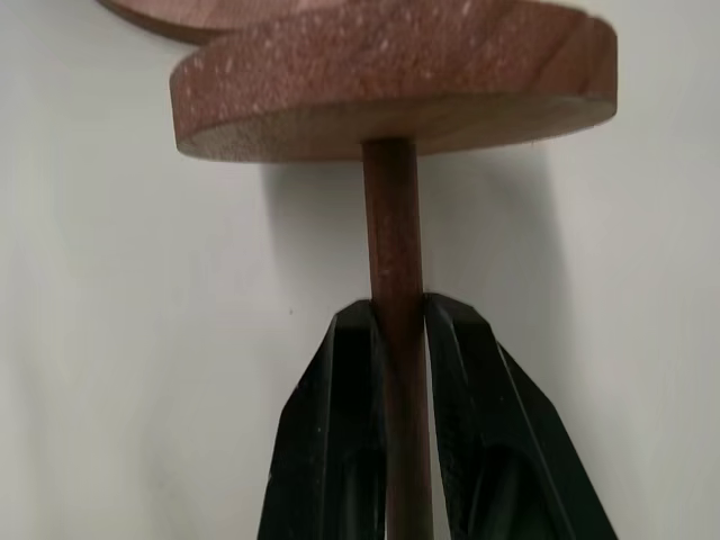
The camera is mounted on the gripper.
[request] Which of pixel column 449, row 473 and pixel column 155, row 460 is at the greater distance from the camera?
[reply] Comparing pixel column 155, row 460 and pixel column 449, row 473, the more distant object is pixel column 155, row 460.
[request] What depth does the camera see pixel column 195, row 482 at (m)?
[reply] The distance between the lens and pixel column 195, row 482 is 0.135 m.
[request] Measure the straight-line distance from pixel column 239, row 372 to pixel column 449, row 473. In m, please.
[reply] Between pixel column 239, row 372 and pixel column 449, row 473, the distance is 0.080 m.
